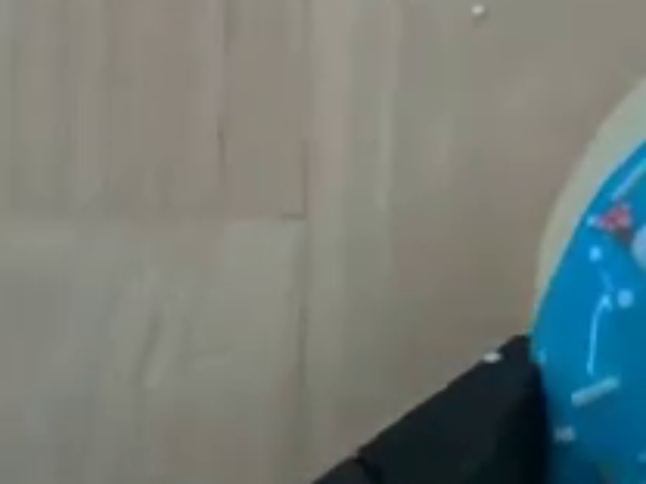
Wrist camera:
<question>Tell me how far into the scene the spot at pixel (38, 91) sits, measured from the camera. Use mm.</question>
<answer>around 124 mm</answer>
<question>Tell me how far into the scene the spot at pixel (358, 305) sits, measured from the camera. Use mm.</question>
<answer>around 118 mm</answer>
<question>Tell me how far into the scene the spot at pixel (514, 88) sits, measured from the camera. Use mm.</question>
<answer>around 118 mm</answer>
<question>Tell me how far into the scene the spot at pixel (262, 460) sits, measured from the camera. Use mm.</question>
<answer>around 117 mm</answer>
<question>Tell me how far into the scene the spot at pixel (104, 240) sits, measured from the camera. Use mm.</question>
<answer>around 122 mm</answer>
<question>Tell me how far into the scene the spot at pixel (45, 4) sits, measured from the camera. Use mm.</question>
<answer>around 125 mm</answer>
